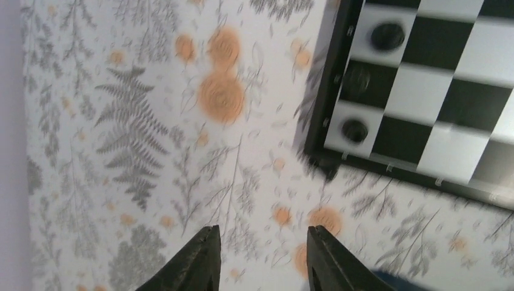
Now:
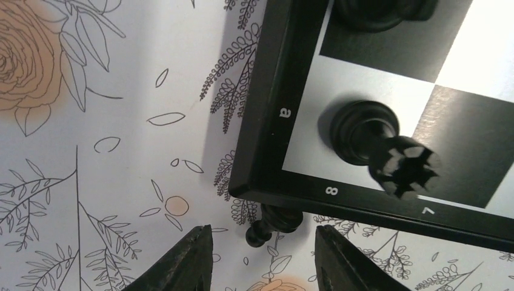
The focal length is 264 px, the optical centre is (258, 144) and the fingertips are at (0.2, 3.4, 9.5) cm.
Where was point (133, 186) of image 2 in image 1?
[261, 153]
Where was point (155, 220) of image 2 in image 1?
[268, 170]
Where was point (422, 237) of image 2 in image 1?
[401, 190]
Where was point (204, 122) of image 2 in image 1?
[295, 126]
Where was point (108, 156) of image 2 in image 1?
[253, 139]
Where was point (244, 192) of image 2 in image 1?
[309, 157]
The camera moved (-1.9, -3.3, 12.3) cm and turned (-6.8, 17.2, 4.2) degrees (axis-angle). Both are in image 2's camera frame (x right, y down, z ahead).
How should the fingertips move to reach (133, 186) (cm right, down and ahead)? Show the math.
Match in image 1: (261, 153)
Lens distortion: small
Corrected for the turn = (261, 153) rotated by (6.8, -17.2, -4.2) degrees = (179, 124)
Shift in y = 124 − 186 = -62 px
Pixels from centre = 124 − 144 = -20 px
Depth = (focal length × move down − pixels from centre × move ahead) / shift = (264 × (-3.3) − (-20) × 12.3) / (-62) = (-871.2 − (-246)) / (-62) = -625.2 / (-62) = 10.1 cm
Right of the camera = (x − centre x) × depth / focal length = (133 − 258) × 10.1 / 264 = -4.8 cm
Down from the camera = (y − centre y) × depth / focal length = (186 − 144) × 10.1 / 264 = 1.6 cm
Offset = (right, down, depth) − fingertips = (-4.8, 1.6, 10.1) − (0.2, 3.4, 9.5) = (-5.0, -1.8, 0.6) cm
Would the fingertips close on that exact spot? maybe
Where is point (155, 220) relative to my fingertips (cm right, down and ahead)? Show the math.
Match in image 1: (268, 170)
Lens distortion: small
Corrected for the turn = (268, 170) rotated by (6.8, -17.2, -4.2) degrees = (188, 141)
Shift in y = 141 − 220 = -79 px
Pixels from centre = 141 − 144 = -3 px
Depth = (focal length × move down − pixels from centre × move ahead) / shift = (264 × (-3.3) − (-3) × 12.3) / (-79) = (-871.2 − (-36.9)) / (-79) = -834.3 / (-79) = 10.6 cm
Right of the camera = (x − centre x) × depth / focal length = (155 − 258) × 10.6 / 264 = -4.1 cm
Down from the camera = (y − centre y) × depth / focal length = (220 − 144) × 10.6 / 264 = 3.1 cm
Offset = (right, down, depth) − fingertips = (-4.1, 3.1, 10.6) − (0.2, 3.4, 9.5) = (-4.3, -0.3, 1.1) cm
Would the fingertips close on that exact spot? maybe
